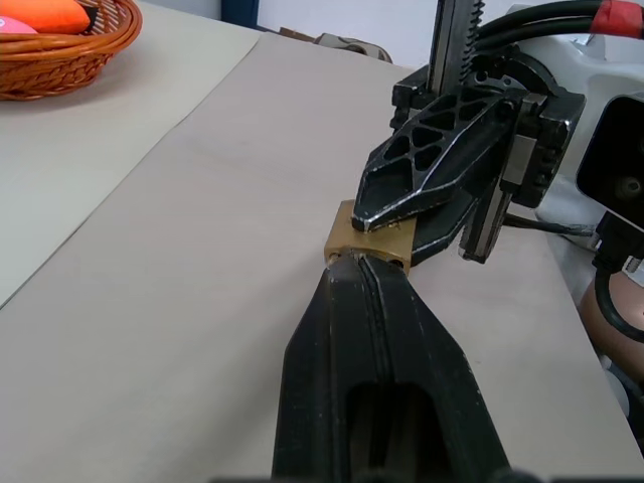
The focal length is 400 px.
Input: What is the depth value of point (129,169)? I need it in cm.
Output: approx. 30.7 centimeters
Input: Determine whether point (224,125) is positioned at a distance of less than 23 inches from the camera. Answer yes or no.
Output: yes
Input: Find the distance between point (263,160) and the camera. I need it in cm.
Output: approx. 35.3 centimeters
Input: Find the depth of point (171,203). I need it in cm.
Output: approx. 29.1 centimeters
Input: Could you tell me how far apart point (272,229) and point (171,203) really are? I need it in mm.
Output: approx. 76 millimeters
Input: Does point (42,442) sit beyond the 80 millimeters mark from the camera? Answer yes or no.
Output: yes
